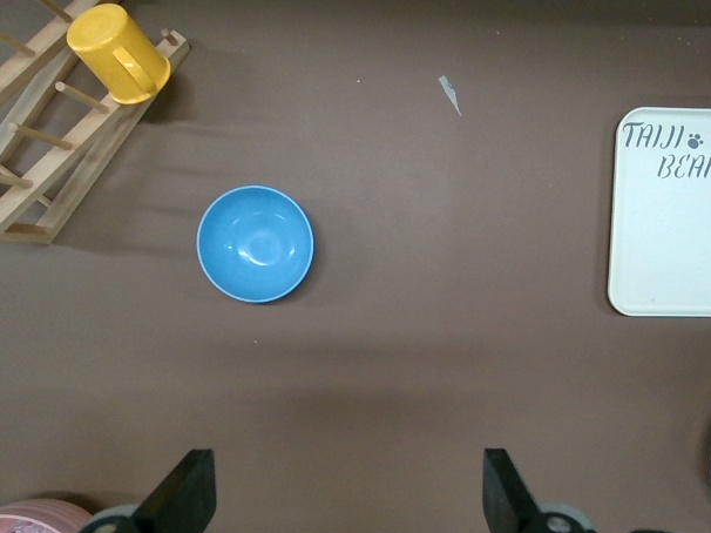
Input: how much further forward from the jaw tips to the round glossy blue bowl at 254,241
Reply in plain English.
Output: Along the tool axis, the round glossy blue bowl at 254,241 sits beyond the tool tip by 40.6 cm.
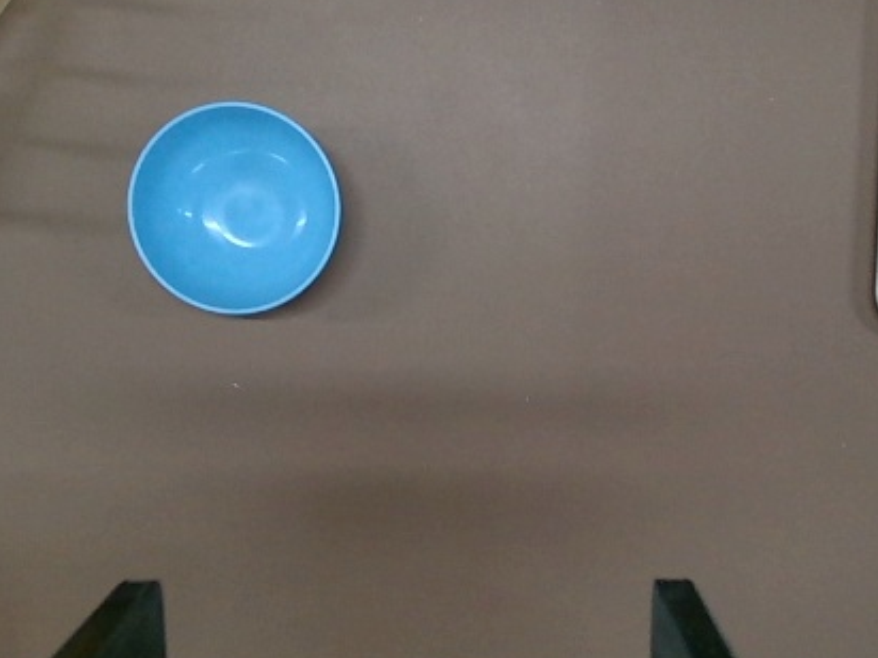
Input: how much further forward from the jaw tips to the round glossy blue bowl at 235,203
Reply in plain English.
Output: Along the tool axis, the round glossy blue bowl at 235,203 sits beyond the tool tip by 40.5 cm.
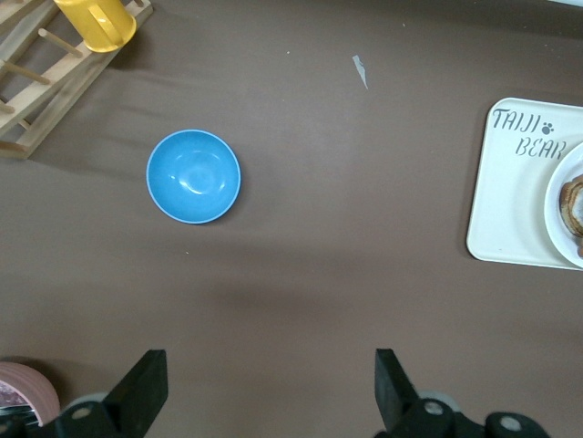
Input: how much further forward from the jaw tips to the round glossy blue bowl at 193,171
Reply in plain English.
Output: Along the tool axis, the round glossy blue bowl at 193,171 sits beyond the tool tip by 38.9 cm.
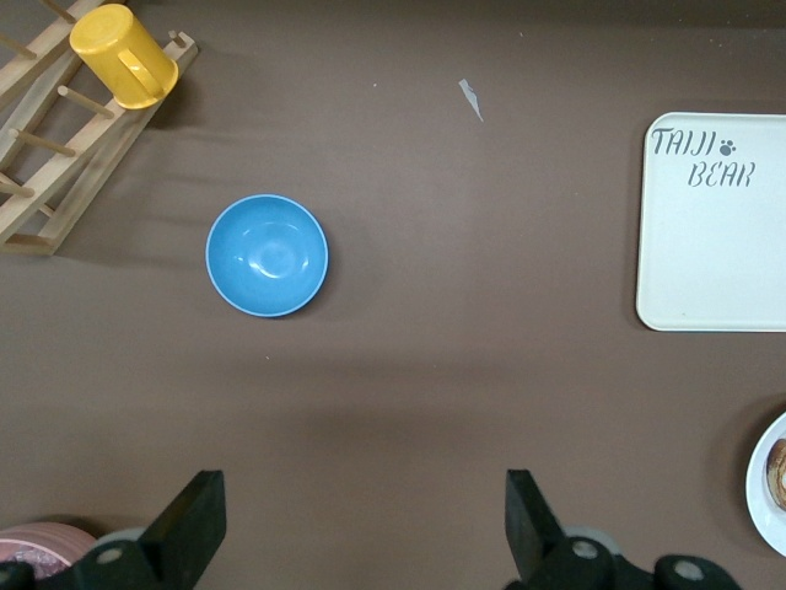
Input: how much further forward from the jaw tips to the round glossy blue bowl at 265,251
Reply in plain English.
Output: Along the tool axis, the round glossy blue bowl at 265,251 sits beyond the tool tip by 40.5 cm.
